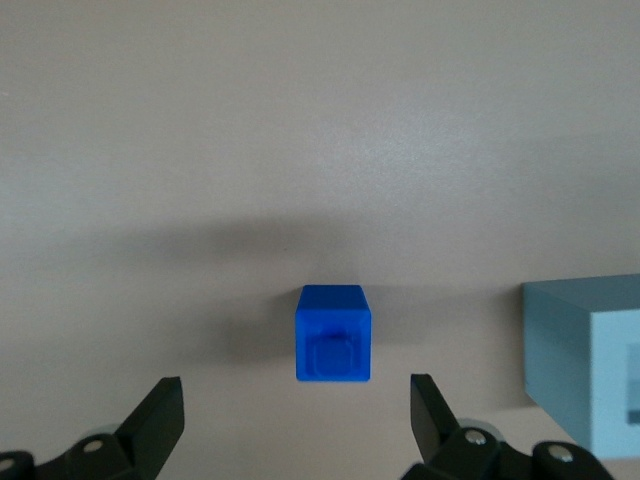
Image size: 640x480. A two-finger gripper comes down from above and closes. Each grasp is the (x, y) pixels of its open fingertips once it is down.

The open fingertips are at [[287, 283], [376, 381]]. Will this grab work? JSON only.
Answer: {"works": true}

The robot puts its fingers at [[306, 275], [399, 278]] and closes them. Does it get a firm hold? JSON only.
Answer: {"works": false, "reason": "misses"}

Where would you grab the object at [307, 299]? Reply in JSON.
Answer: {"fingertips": [[281, 333], [384, 334]]}

